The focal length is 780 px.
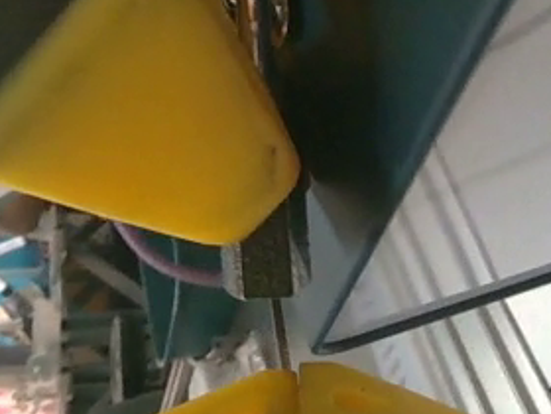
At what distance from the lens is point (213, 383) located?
30.77 inches

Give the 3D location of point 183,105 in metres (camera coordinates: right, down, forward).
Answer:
(-0.010, -0.012, 0.087)

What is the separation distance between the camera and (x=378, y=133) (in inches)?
3.92

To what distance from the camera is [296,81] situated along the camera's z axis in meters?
0.117

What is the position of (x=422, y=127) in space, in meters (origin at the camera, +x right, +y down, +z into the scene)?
(0.017, -0.009, 0.090)

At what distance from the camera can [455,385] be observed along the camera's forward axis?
39.7 cm

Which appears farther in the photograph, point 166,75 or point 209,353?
point 209,353

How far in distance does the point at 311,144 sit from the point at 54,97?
0.158 ft

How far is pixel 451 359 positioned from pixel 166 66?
0.344m

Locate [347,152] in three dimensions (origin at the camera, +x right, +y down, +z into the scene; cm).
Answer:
(1.0, -0.8, 11.0)

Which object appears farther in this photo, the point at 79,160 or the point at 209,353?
the point at 209,353

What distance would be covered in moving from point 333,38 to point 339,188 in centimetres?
2.5

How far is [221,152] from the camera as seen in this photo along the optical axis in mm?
92

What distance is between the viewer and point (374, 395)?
0.082m

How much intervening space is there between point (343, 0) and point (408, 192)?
0.087ft

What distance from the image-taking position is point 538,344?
1.106ft

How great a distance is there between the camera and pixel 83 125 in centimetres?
8.5

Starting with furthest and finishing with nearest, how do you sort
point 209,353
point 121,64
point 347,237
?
point 209,353
point 347,237
point 121,64

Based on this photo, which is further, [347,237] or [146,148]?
[347,237]

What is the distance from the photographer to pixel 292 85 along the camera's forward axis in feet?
0.389

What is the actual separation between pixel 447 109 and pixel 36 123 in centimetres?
4.5

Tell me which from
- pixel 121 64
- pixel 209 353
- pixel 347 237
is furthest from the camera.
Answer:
pixel 209 353
